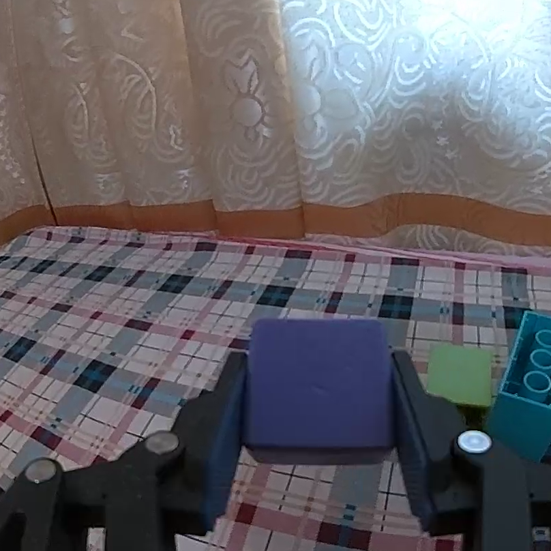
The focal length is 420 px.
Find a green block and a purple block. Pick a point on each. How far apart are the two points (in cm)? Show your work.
Green block: at (460, 372), depth ≈ 18.0 cm
Purple block: at (316, 376), depth ≈ 10.5 cm
Gap across the image ≈ 7.0 cm
Depth gap = 18.0 − 10.5 = 7.5 cm
Distance = √(gap across the image² + depth gap²) = √(7.0² + 7.5²) = 10.3 cm
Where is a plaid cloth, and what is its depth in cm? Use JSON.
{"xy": [70, 348], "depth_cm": 24.7}
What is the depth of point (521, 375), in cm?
17.3
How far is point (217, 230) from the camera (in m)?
0.380
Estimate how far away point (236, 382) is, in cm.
10.2
